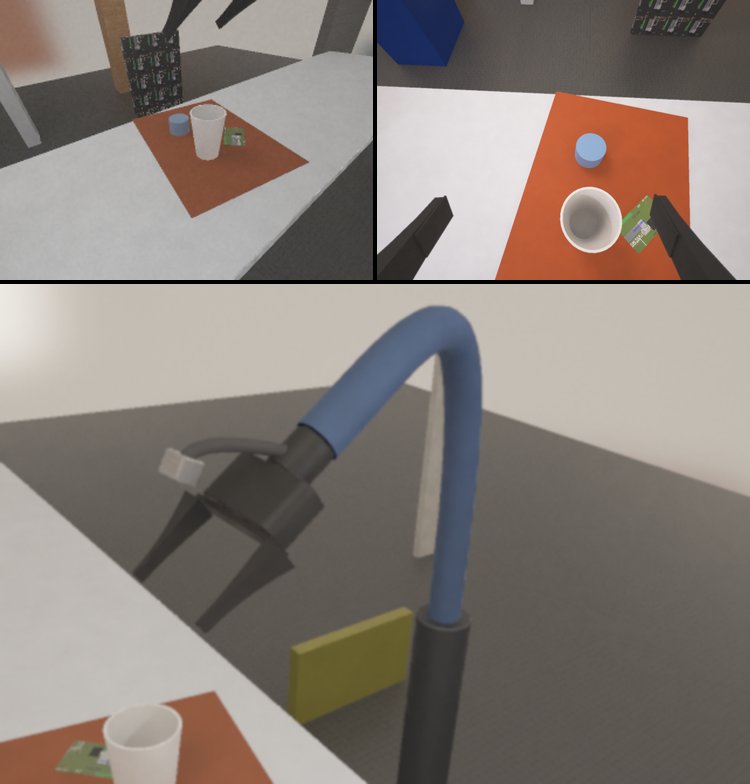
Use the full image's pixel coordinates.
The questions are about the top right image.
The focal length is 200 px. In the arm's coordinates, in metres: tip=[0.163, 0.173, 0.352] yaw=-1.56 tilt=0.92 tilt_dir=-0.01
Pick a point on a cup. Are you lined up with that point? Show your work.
Cup: pixel (591, 220)
Spot straight below the gripper: (558, 228)
Offset right in the image: about 0.056 m
Offset up in the image: about 0.012 m
Image right, in the arm's axes = (cos(yaw), sin(yaw)) = (cos(-1.56), sin(-1.56)) = (0.011, -1.000)
Image up, in the arm's axes = (-sin(yaw), cos(yaw)) = (1.000, 0.011)
Move = offset right * image right + offset up * image up = 0.056 * (0.011, -1.000) + 0.012 * (1.000, 0.011) = (0.013, -0.056) m
Target = tip + move = (0.163, 0.173) + (0.013, -0.056) = (0.176, 0.117) m
Length of the move = sqrt(0.013^2 + (-0.056)^2) = 0.057 m
Lined up (within 0.02 m)? 0.057 >= 0.02, so no
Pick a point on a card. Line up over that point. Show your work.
Card: pixel (639, 225)
Spot straight below the gripper: (558, 228)
Offset right in the image: about 0.141 m
Offset up in the image: about 0.003 m
Image right, in the arm's axes = (cos(yaw), sin(yaw)) = (cos(-1.56), sin(-1.56)) = (0.011, -1.000)
Image up, in the arm's axes = (-sin(yaw), cos(yaw)) = (1.000, 0.011)
Move = offset right * image right + offset up * image up = 0.141 * (0.011, -1.000) + 0.003 * (1.000, 0.011) = (0.005, -0.141) m
Target = tip + move = (0.163, 0.173) + (0.005, -0.141) = (0.168, 0.032) m
Length of the move = sqrt(0.005^2 + (-0.141)^2) = 0.141 m
Lined up before the move (within 0.02 m)? 0.141 >= 0.02, so no
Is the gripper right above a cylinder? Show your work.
Cylinder: pixel (590, 150)
Spot straight below the gripper: (558, 228)
Offset right in the image: about 0.057 m
Offset up in the image: about 0.128 m
Image right, in the arm's axes = (cos(yaw), sin(yaw)) = (cos(-1.56), sin(-1.56)) = (0.011, -1.000)
Image up, in the arm's axes = (-sin(yaw), cos(yaw)) = (1.000, 0.011)
Move = offset right * image right + offset up * image up = 0.057 * (0.011, -1.000) + 0.128 * (1.000, 0.011) = (0.129, -0.056) m
Target = tip + move = (0.163, 0.173) + (0.129, -0.056) = (0.292, 0.117) m
Length of the move = sqrt(0.129^2 + (-0.056)^2) = 0.141 m
Lined up (within 0.02 m)? 0.141 >= 0.02, so no
